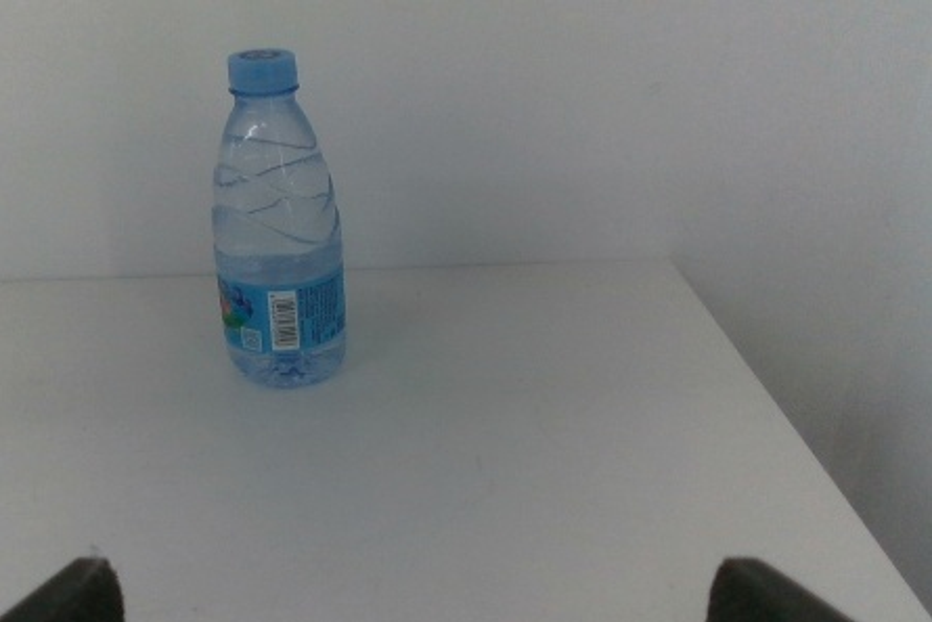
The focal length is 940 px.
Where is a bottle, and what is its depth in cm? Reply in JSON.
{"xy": [273, 212], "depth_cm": 46.1}
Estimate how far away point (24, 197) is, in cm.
61.0
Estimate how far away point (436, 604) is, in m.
0.358
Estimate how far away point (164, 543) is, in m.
0.394
